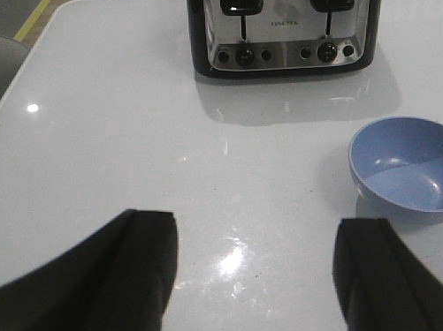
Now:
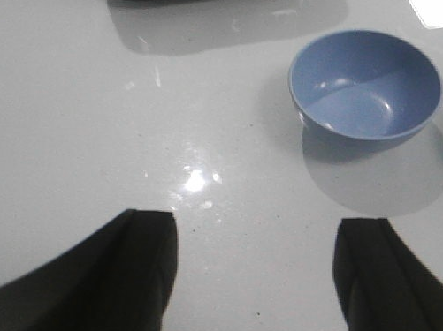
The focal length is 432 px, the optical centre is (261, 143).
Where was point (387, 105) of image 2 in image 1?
[436, 185]
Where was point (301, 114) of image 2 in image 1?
[357, 183]
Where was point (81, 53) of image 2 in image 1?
[169, 117]
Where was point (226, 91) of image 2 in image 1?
[289, 159]
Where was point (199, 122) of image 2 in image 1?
[264, 183]
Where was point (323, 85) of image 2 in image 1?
[378, 162]
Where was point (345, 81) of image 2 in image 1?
[398, 161]
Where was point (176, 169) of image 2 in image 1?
[241, 221]
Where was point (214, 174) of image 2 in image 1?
[274, 229]
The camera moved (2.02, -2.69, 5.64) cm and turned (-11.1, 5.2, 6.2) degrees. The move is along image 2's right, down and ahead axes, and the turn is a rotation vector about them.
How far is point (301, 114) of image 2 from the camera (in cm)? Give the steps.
Match in image 1: (357, 183)
Lens distortion: small
Corrected for the turn = (357, 183) rotated by (11.1, -5.2, -6.2) degrees = (316, 91)
Shift in y = 91 - 114 = -23 px
Pixels from centre = 91 - 143 = -52 px
Depth = (focal length × move down - pixels from centre × move ahead) / shift = (432 × (-2.69) - (-52) × 5.64) / (-23) = (-1162.08 - (-293.28)) / (-23) = -868.8 / (-23) = 37.8 cm
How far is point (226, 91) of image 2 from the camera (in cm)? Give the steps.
Match in image 1: (289, 159)
Lens distortion: small
Corrected for the turn = (289, 159) rotated by (11.1, -5.2, -6.2) degrees = (247, 74)
Shift in x = 247 - 226 = 21 px
Pixels from centre = 247 - 261 = -14 px
Depth = (focal length × move right - pixels from centre × move ahead) / shift = (432 × 2.02 - (-14) × 5.64) / 21 = (872.64 - (-78.96)) / 21 = 951.6 / 21 = 45.3 cm
